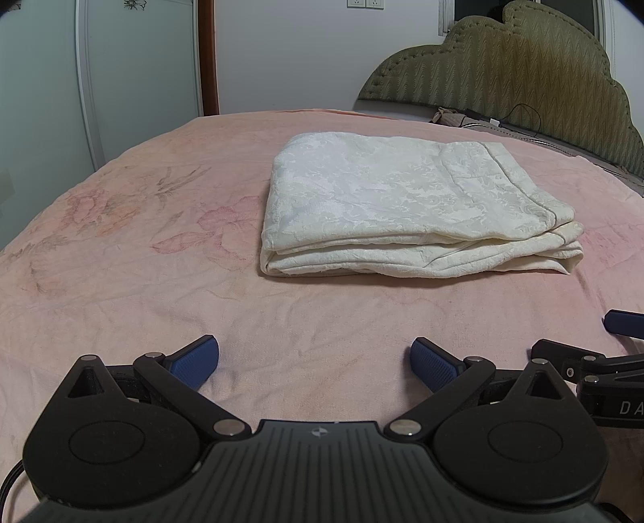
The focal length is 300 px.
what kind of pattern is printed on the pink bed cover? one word Floral
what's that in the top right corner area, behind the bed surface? It's a padded headboard with a scalloped top edge.
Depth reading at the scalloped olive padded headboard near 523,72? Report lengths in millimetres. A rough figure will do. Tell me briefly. About 958 millimeters from the camera.
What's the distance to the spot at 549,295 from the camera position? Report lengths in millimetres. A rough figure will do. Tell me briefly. About 179 millimeters.
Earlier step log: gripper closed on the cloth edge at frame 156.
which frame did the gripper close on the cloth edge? It closed on the cloth edge at frame 156.
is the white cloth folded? Yes, it's folded.
